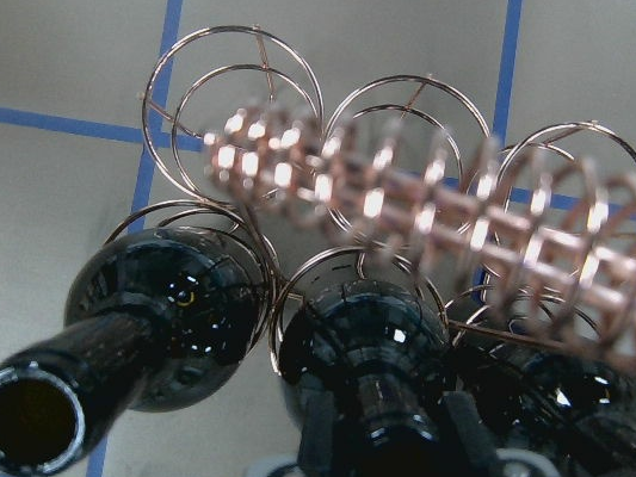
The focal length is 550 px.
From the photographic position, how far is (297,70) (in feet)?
1.23

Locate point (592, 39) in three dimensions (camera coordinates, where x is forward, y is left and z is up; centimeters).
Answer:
(37.7, -19.5, 14.1)

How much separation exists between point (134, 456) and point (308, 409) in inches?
10.77

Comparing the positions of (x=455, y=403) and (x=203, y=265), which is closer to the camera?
(x=455, y=403)

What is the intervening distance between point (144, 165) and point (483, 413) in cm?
26.6

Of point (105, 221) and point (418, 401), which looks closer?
point (418, 401)

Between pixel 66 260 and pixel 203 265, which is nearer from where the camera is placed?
pixel 203 265

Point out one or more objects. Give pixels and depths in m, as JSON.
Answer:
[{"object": "bottle", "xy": [368, 345], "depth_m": 0.196}]

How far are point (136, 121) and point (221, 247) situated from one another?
0.627 ft

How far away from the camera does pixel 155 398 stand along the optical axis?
0.683 feet

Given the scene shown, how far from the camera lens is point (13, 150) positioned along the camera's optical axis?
1.239 feet

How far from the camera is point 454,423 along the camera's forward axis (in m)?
0.14

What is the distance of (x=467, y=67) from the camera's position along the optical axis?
0.38m

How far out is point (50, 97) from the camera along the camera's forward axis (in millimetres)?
378

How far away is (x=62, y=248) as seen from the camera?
377 mm

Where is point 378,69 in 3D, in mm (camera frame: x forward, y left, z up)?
(376, -42, 117)

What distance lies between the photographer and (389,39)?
0.38 m

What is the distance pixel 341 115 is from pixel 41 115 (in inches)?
7.93
